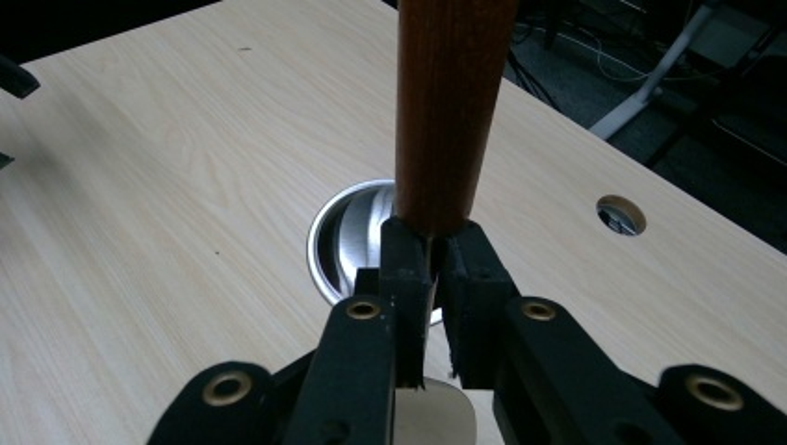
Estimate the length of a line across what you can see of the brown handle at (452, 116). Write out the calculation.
Actual size ≈ 1.8 cm
Edges: (398, 115), (491, 118)
Size in pixels = √((491 - 398)² + (118 - 115)²) = 93 px
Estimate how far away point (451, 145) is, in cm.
8.0
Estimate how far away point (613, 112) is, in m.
1.44
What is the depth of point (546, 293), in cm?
33.6
